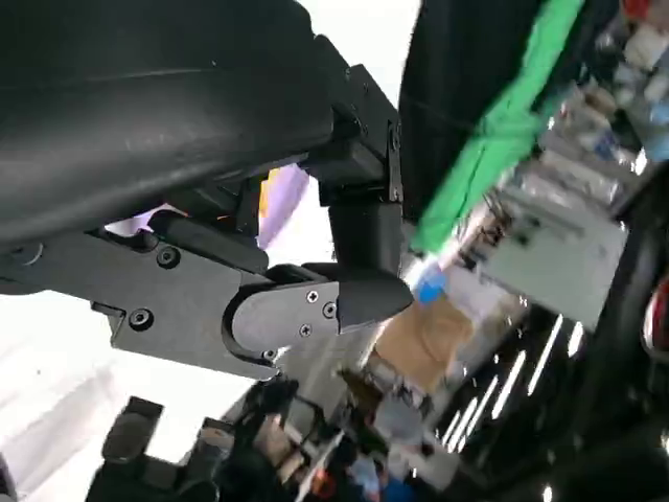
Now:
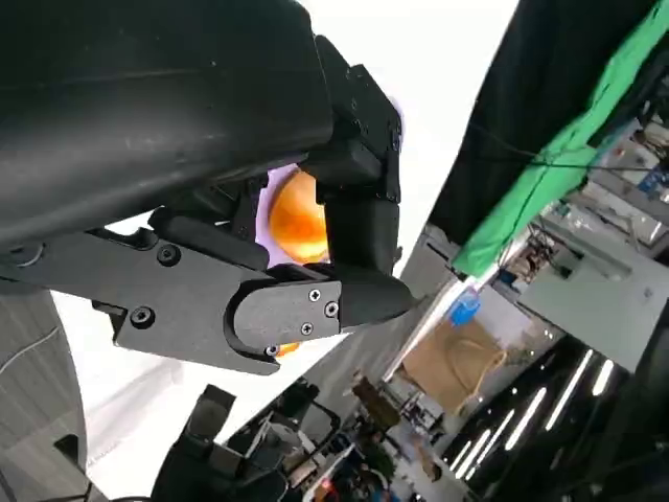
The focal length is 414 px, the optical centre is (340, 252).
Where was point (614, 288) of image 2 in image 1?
[570, 250]
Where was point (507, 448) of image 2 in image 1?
[494, 414]
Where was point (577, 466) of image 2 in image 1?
[559, 424]
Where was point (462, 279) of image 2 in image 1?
[421, 258]
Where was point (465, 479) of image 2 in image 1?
[457, 450]
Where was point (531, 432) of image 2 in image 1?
[515, 395]
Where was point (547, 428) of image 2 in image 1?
[529, 390]
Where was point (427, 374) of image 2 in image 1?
[400, 355]
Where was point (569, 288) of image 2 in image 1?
[528, 255]
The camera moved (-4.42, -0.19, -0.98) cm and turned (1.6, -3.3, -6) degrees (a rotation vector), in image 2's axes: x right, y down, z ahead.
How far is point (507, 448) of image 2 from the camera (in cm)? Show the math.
Same point in image 1: (494, 414)
Lens distortion: small
Without the rotation = (494, 414) rotated by (-1.6, 3.3, 6) degrees = (505, 448)
Shift in x = 505 - 507 = -2 px, too small to triangulate
Estimated depth ≈ 407.9 cm
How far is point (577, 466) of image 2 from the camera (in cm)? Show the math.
Same point in image 1: (559, 424)
Lens distortion: small
Without the rotation = (559, 424) rotated by (-1.6, 3.3, 6) degrees = (573, 468)
Shift in x = 573 - 577 = -4 px, too small to triangulate
Estimated depth ≈ 324.9 cm
